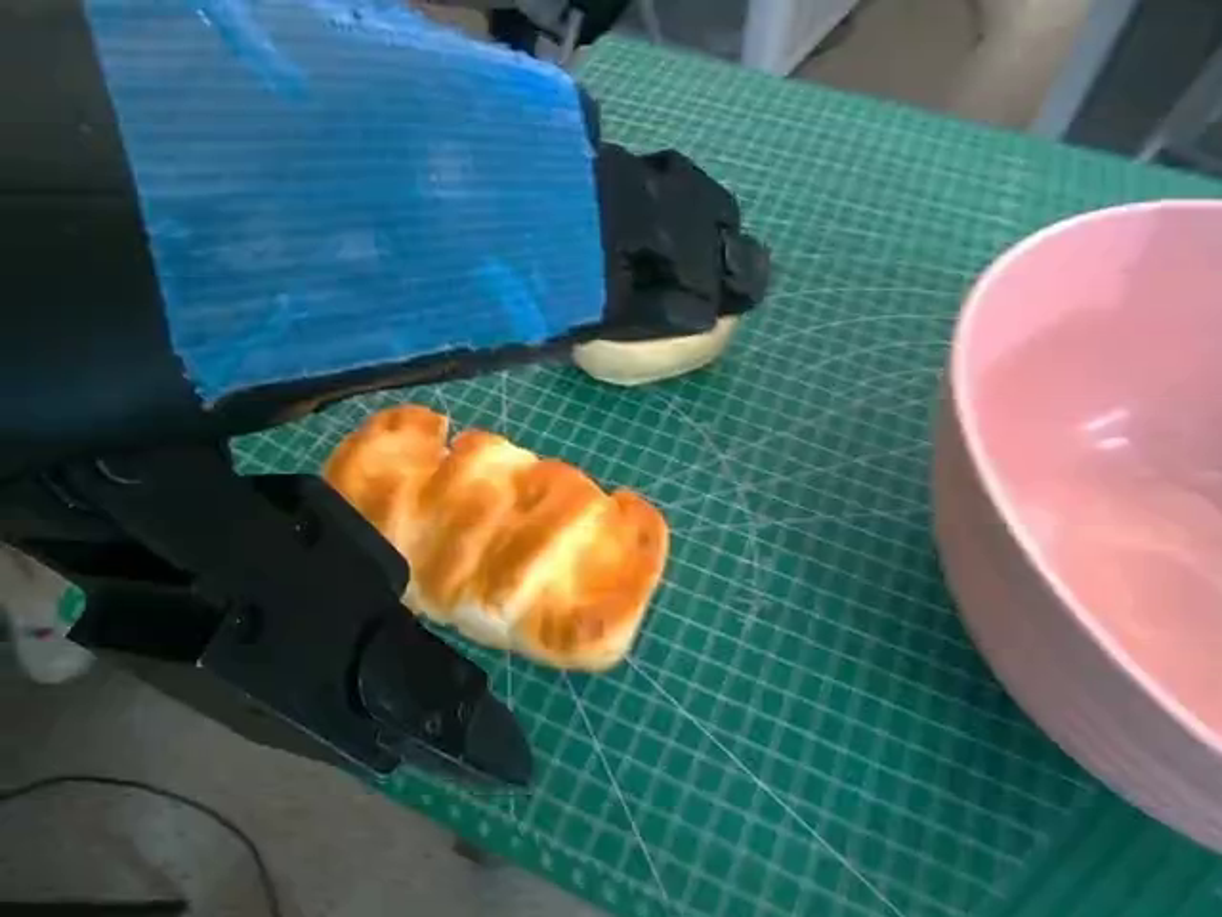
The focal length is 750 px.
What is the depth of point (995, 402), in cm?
24.7
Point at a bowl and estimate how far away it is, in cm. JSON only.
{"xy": [1087, 497], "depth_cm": 26.4}
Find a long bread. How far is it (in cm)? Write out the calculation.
Position in the image: (503, 554)
Endpoints: (450, 627), (523, 448)
Size in pixels = √((523 − 450)² + (627 − 448)²) = 193 px
Real size ≈ 6.1 cm
Depth = focal length × real size ÷ size in pixels = 750 × 6.1 ÷ 193 = 23.7 cm
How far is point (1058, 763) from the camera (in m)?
0.222
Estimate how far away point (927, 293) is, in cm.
34.2
